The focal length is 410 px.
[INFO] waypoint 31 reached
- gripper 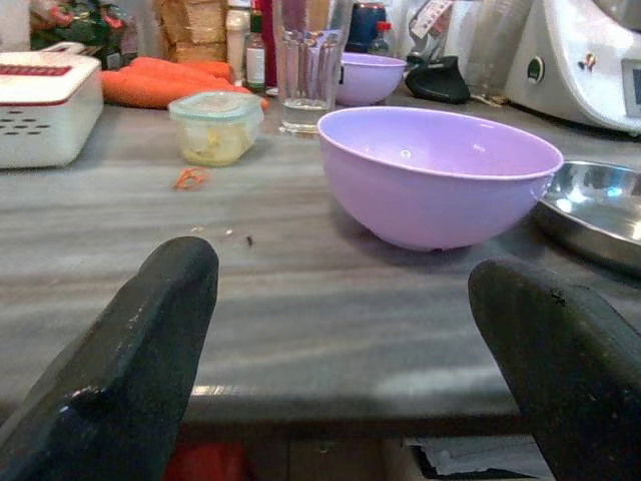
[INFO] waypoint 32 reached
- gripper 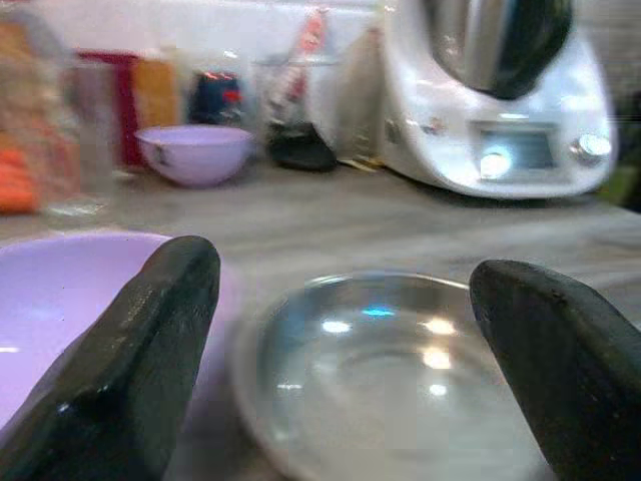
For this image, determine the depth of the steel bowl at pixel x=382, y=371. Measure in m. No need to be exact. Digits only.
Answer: 0.22
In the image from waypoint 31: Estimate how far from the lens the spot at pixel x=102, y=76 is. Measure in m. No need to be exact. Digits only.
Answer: 0.48
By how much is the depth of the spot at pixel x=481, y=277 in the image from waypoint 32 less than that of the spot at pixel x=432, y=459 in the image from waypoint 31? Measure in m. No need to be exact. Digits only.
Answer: 0.54
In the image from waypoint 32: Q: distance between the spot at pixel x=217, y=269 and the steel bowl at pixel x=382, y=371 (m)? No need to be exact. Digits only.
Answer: 0.14
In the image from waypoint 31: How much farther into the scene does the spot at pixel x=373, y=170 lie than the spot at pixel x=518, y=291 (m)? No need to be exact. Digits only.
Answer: 0.12
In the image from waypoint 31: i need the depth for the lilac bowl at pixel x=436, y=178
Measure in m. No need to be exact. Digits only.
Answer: 0.19
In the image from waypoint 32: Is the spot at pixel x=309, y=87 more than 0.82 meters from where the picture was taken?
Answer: Nope
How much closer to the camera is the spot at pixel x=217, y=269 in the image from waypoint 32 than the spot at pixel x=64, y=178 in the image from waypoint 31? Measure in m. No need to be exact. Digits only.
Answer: 0.20
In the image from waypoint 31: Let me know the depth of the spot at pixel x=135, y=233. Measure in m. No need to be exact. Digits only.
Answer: 0.24
